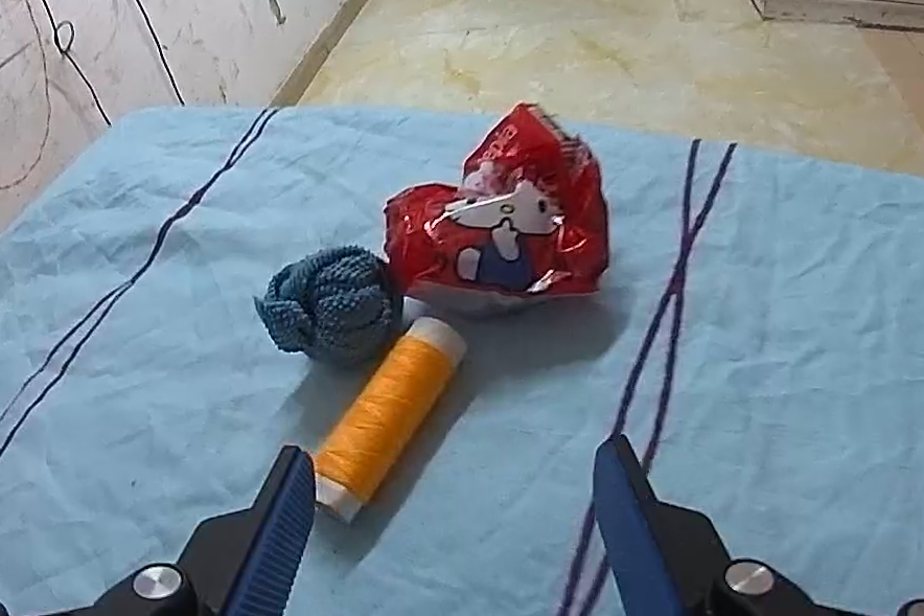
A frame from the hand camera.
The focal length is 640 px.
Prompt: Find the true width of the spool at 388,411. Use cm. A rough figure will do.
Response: 2 cm

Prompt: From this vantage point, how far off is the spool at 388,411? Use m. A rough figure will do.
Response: 0.16 m

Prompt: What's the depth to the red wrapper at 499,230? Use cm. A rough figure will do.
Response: 17 cm

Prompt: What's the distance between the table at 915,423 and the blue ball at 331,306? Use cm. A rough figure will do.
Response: 16 cm

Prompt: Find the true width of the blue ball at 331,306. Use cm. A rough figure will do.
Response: 4 cm

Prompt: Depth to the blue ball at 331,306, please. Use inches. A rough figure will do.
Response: 7 in

